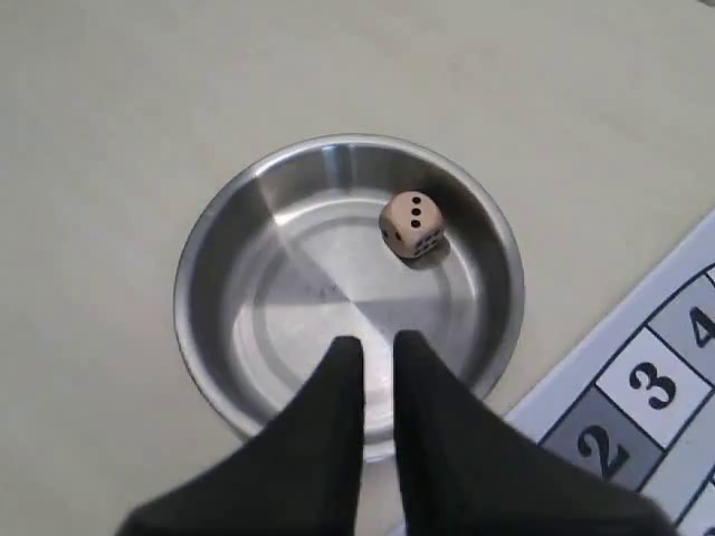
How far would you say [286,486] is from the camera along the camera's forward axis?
61mm

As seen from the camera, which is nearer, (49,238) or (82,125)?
(49,238)

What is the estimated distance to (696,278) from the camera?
319 millimetres

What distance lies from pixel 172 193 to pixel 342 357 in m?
0.296

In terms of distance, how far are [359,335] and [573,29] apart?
28.4 cm

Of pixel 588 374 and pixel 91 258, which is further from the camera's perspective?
pixel 91 258

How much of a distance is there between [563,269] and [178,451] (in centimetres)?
23.9

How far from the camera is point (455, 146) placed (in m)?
0.372

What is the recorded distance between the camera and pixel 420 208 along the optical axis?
316mm

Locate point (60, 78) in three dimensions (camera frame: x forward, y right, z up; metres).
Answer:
(0.420, -0.223, 0.127)

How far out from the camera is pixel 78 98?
0.410 meters

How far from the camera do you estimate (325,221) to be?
1.138 ft

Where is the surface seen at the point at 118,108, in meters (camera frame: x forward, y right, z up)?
(0.403, -0.173, 0.100)

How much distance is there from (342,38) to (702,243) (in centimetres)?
28.3

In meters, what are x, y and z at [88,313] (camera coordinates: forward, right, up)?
(0.332, -0.160, -0.040)

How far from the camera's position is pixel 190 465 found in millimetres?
290

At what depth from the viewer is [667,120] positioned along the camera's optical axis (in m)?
0.371

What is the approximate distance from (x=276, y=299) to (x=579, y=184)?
20.4 cm

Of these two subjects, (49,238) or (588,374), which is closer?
(588,374)

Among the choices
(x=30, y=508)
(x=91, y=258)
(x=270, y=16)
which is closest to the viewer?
(x=30, y=508)

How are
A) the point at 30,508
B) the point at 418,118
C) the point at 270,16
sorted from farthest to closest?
1. the point at 270,16
2. the point at 418,118
3. the point at 30,508

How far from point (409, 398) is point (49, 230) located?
1.123 feet

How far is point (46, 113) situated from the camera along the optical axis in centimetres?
40.5
